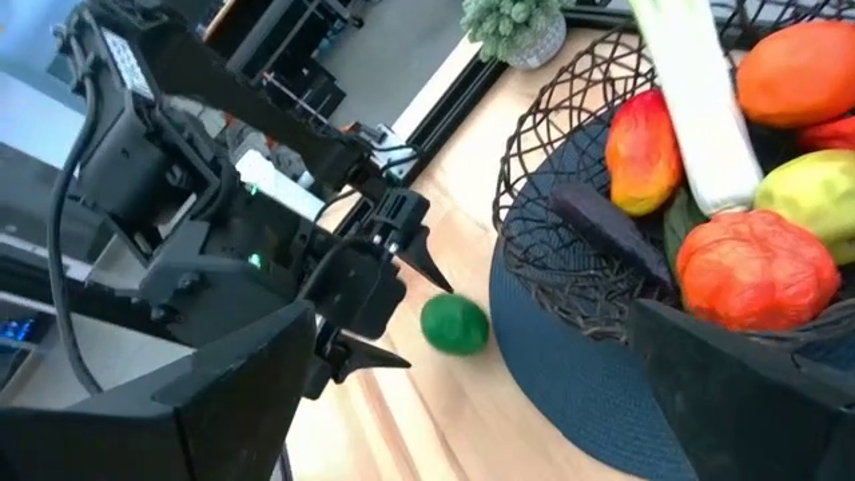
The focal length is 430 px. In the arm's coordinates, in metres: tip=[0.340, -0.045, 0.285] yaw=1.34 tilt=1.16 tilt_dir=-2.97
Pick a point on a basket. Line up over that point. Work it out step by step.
Basket: at (588, 161)
Going straight down, the gripper lands at: (741, 467)
Gap right in the image ≈ -0.027 m
Gap up in the image ≈ 0.290 m
Image right, in the arm's axes = (cos(yaw), sin(yaw)) = (cos(1.34), sin(1.34)) = (0.229, 0.973)
Image up, in the arm's axes = (-sin(yaw), cos(yaw)) = (-0.973, 0.229)
Move = gap right × image right + gap up × image up = -0.027 × (0.229, 0.973) + 0.290 × (-0.973, 0.229) = (-0.288, 0.040) m
New position = tip + move = (0.340, -0.045) + (-0.288, 0.040) = (0.052, -0.005) m
Distance to move = √((-0.288)² + 0.040²) = 0.291 m
Lined up already (within 0.02 m)? 0.291 ≥ 0.02, so no
